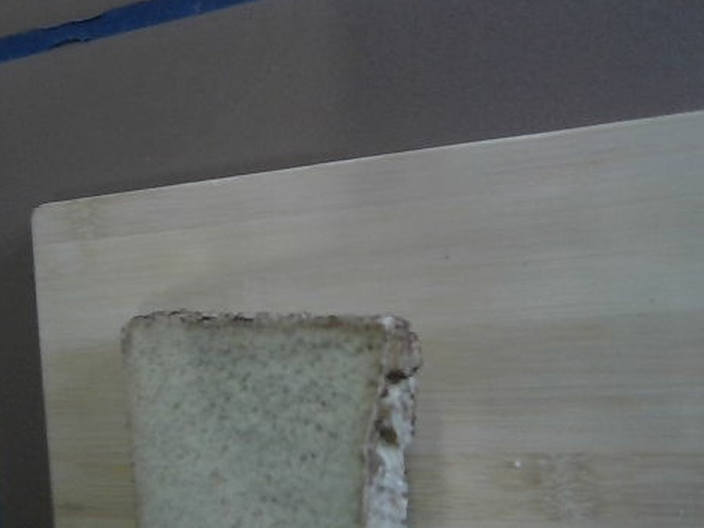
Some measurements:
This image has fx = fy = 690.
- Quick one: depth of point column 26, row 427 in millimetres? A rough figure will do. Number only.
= 268
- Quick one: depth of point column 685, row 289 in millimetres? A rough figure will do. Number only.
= 200
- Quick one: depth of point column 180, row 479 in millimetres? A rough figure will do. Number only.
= 161
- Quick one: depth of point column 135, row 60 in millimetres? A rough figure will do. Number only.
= 256
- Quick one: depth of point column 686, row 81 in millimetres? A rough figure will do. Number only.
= 211
